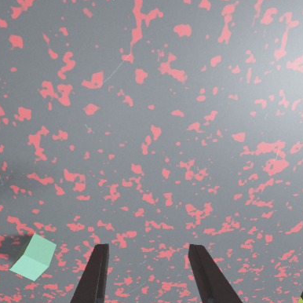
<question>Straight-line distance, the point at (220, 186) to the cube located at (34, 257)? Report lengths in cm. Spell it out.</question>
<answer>eighteen centimetres</answer>
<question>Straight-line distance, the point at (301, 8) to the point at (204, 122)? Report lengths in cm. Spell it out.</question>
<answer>nine centimetres</answer>
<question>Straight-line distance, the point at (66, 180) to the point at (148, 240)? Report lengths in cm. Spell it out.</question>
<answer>eleven centimetres</answer>
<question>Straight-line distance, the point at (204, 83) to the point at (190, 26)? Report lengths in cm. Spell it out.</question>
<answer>four centimetres</answer>
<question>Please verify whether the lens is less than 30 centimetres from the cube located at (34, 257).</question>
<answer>yes</answer>
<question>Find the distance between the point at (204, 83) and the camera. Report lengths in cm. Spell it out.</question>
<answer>sixteen centimetres</answer>
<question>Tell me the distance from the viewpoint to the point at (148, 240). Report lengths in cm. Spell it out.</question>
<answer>twenty-one centimetres</answer>
